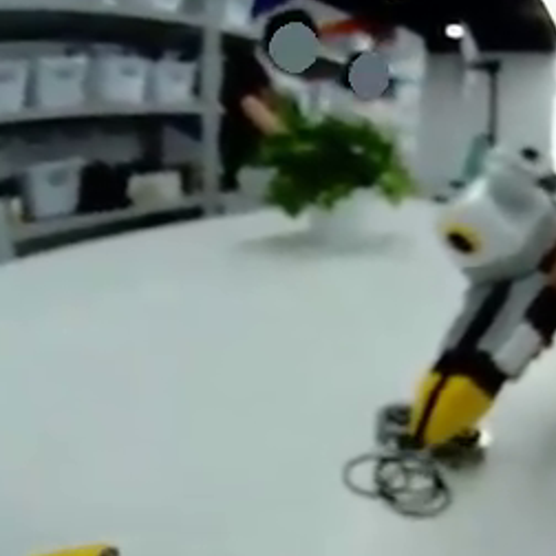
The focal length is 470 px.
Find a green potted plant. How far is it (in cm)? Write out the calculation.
Pixel: (329, 159)
Edges: (269, 177), (394, 139)
Span in the image = √((394 - 269)² + (177 - 139)²) = 131 px
True span ≈ 27.2 cm
Distance from the camera = focal length · true span / span in the image = 470 · 27.2 / 131 = 97.6 cm
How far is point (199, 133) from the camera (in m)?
2.995
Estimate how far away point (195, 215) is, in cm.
292.7
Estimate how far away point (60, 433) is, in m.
0.330
